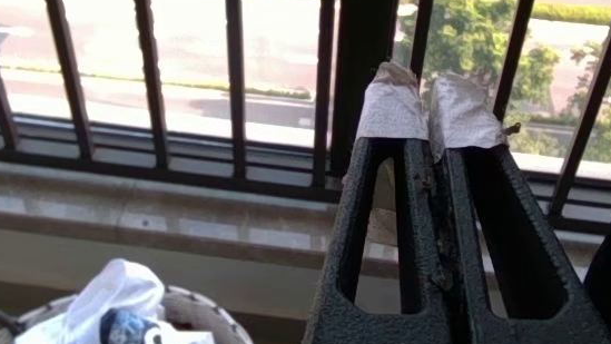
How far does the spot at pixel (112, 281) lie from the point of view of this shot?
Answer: Around 906 mm
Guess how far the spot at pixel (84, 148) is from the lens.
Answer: Around 1183 mm
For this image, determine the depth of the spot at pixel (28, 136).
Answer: Around 1226 mm
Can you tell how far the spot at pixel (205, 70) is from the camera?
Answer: Around 1099 mm
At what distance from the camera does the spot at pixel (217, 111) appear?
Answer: Around 1162 mm
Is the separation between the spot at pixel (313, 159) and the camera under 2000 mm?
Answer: Yes
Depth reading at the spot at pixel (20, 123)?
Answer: Around 1241 mm
